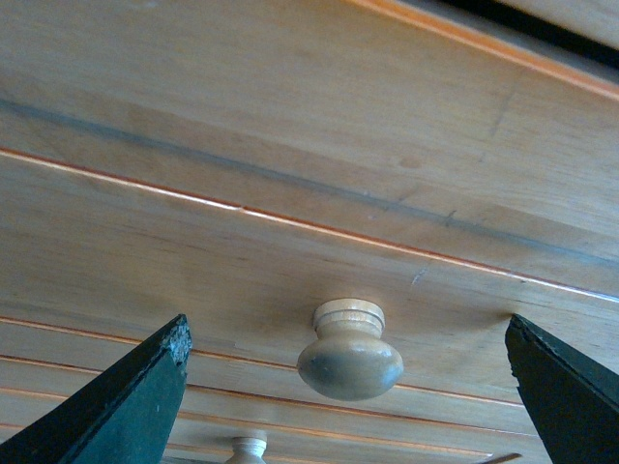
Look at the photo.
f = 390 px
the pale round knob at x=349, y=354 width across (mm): 22
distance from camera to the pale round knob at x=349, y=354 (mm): 85
